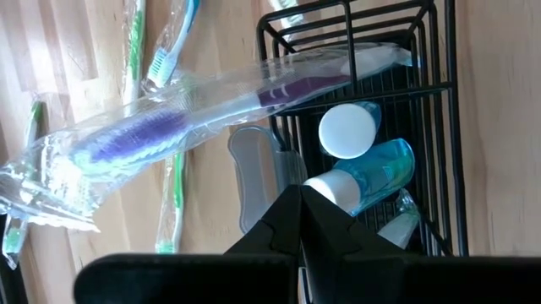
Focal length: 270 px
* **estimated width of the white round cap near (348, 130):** 2.3 cm.
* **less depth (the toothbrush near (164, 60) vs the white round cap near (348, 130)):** The white round cap.
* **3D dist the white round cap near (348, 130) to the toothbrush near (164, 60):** 18.5 cm.
